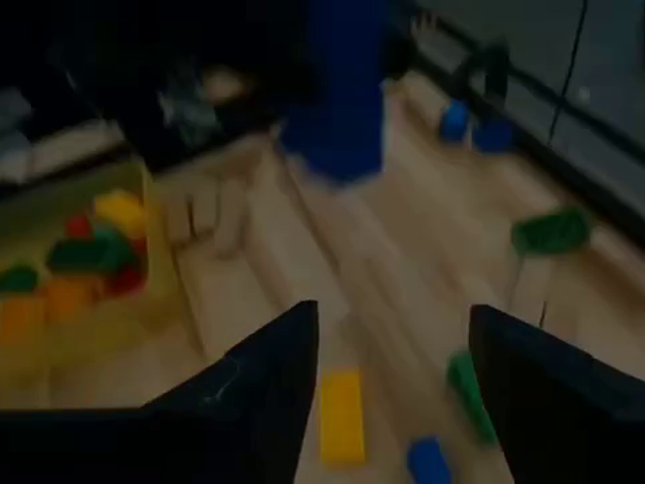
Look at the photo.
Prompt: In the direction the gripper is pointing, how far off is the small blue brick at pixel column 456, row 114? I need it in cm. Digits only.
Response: 41.9

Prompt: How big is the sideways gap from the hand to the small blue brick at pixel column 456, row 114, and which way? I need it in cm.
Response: right by 10.0

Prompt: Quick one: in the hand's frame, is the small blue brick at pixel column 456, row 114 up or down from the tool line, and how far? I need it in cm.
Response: up by 1.9

